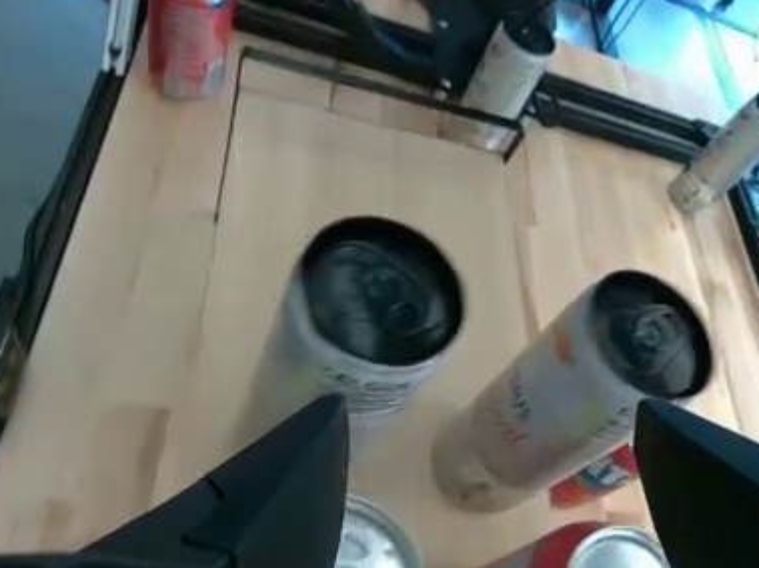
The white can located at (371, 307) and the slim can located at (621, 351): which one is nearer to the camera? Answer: the white can
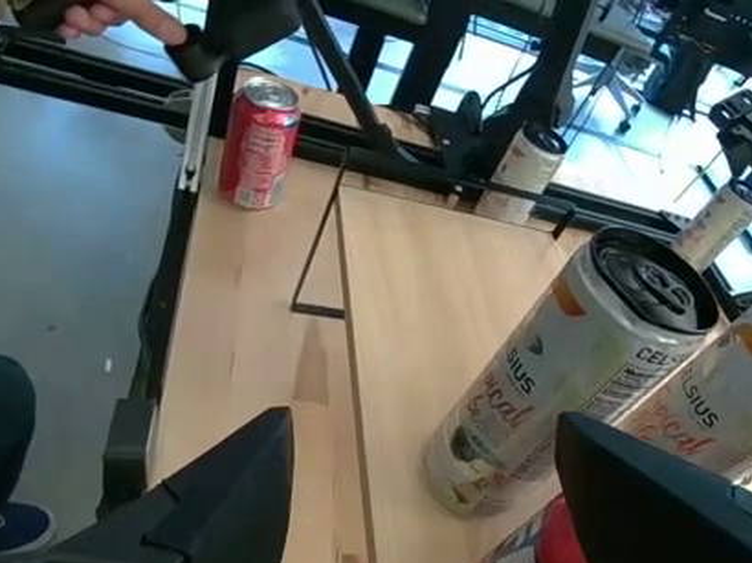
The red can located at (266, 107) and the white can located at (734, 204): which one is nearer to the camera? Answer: the red can
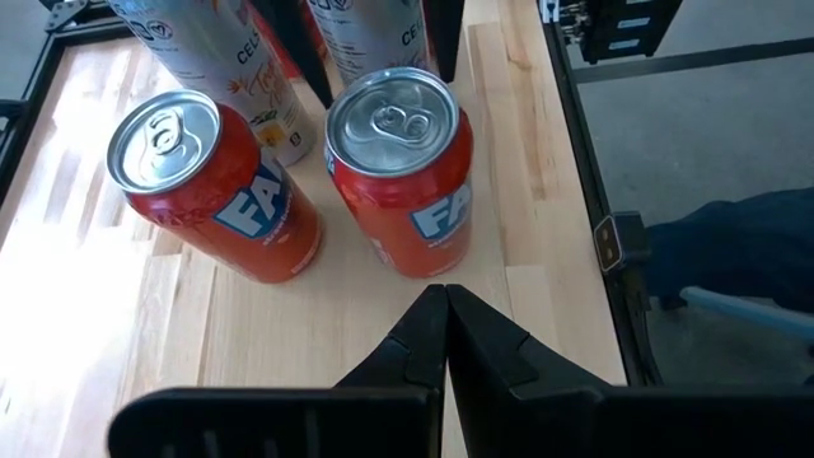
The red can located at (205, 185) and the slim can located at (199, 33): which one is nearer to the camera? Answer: the red can
